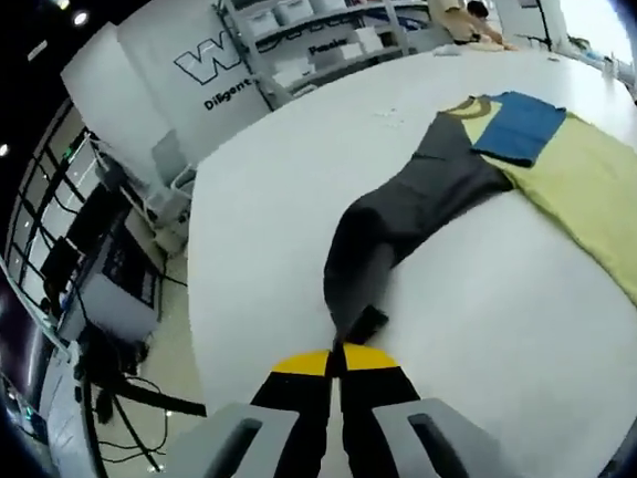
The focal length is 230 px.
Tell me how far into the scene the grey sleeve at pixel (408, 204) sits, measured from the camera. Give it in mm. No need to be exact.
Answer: The camera is separated from the grey sleeve at pixel (408, 204) by 221 mm.
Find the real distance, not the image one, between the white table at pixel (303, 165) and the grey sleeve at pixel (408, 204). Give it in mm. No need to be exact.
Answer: The direct distance between the white table at pixel (303, 165) and the grey sleeve at pixel (408, 204) works out to 223 mm.
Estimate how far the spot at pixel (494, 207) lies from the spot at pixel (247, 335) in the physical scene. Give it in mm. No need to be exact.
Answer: The Euclidean distance from the spot at pixel (247, 335) to the spot at pixel (494, 207) measures 279 mm.
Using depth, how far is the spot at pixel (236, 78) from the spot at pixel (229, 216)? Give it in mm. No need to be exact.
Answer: Measured point to point, the spot at pixel (236, 78) and the spot at pixel (229, 216) are 2313 mm apart.
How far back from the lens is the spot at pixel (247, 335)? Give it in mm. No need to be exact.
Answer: Along the camera's viewing axis, the spot at pixel (247, 335) is 215 mm out.
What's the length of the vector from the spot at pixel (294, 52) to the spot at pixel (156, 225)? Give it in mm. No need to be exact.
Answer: The real-world distance between the spot at pixel (294, 52) and the spot at pixel (156, 225) is approximately 2240 mm.
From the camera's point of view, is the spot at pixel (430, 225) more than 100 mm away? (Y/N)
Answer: Y
